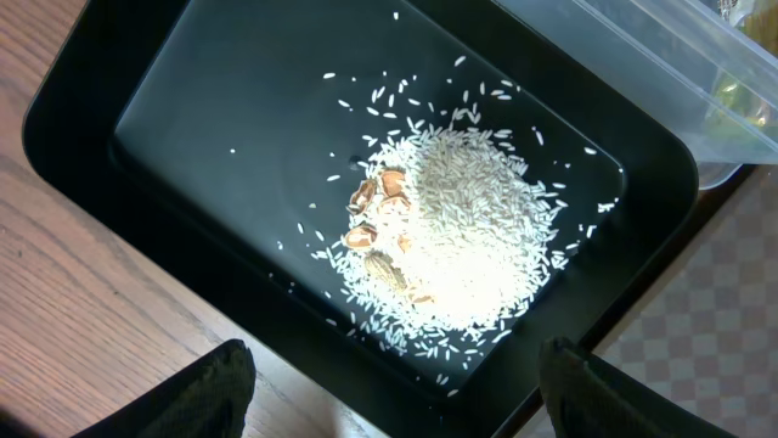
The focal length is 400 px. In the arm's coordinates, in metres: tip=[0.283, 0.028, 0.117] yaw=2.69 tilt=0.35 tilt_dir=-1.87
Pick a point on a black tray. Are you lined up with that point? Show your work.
Black tray: at (136, 125)
Going straight down, the gripper lands at: (402, 259)
Gap right in the picture ~ -0.153 m
Gap up in the picture ~ 0.071 m
Picture right, in the arm's axes = (cos(yaw), sin(yaw)) = (cos(2.69), sin(2.69)) = (-0.900, 0.436)
Picture up, in the arm's axes = (-sin(yaw), cos(yaw)) = (-0.436, -0.900)
Move = gap right * picture right + gap up * picture up = -0.153 * (-0.900, 0.436) + 0.071 * (-0.436, -0.900) = (0.107, -0.131) m
New position = tip + move = (0.283, 0.028) + (0.107, -0.131) = (0.390, -0.103) m
Distance to move = sqrt(0.107**2 + (-0.131)**2) = 0.169 m
Lined up (within 0.02 m)? 0.169 >= 0.02, so no
